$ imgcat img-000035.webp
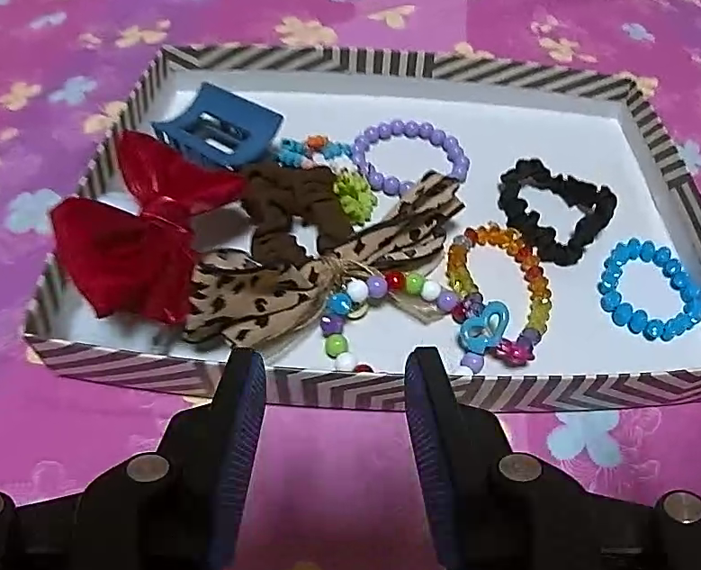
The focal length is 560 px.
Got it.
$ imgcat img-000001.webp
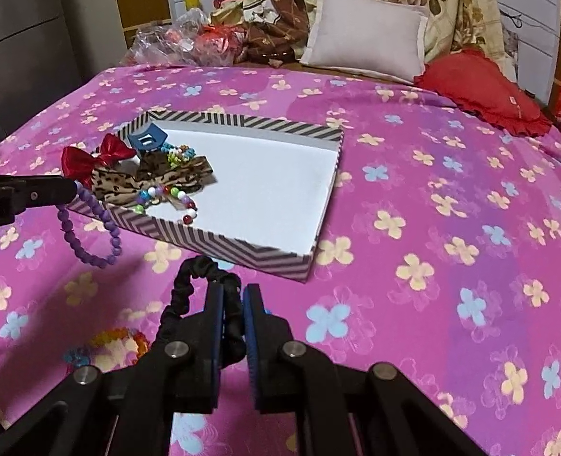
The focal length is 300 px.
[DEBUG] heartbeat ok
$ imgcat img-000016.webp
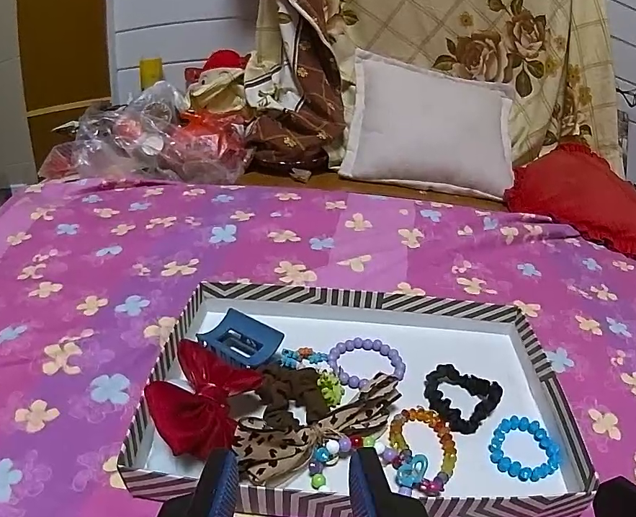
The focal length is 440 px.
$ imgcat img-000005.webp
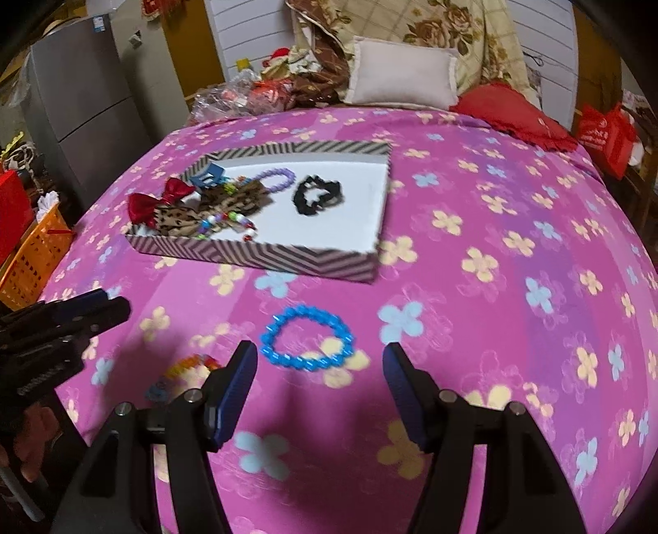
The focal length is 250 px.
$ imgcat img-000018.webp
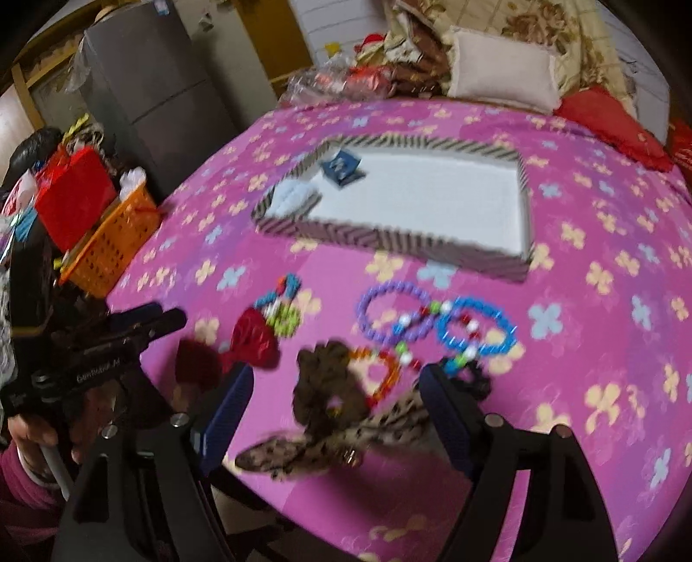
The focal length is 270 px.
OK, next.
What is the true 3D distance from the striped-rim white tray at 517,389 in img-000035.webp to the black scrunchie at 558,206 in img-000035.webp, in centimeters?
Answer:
Roughly 14.2 centimetres.
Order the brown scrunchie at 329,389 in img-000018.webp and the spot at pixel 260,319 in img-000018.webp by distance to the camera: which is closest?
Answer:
The brown scrunchie at 329,389 in img-000018.webp.
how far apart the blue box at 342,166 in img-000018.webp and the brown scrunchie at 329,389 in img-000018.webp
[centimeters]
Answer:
Roughly 32.1 centimetres.
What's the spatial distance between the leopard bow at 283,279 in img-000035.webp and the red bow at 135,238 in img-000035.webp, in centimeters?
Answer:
Roughly 6.4 centimetres.
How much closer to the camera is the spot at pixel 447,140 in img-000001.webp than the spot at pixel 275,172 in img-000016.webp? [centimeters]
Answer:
53.5 centimetres.
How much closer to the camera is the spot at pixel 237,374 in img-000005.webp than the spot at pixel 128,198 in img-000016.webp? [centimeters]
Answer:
67.0 centimetres.
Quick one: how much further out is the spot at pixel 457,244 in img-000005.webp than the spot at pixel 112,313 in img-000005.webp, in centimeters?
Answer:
Roughly 9.2 centimetres.
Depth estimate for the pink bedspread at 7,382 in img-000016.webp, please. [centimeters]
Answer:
Roughly 33.5 centimetres.
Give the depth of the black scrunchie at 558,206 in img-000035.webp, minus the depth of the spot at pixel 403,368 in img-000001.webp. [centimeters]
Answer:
10.8 centimetres.
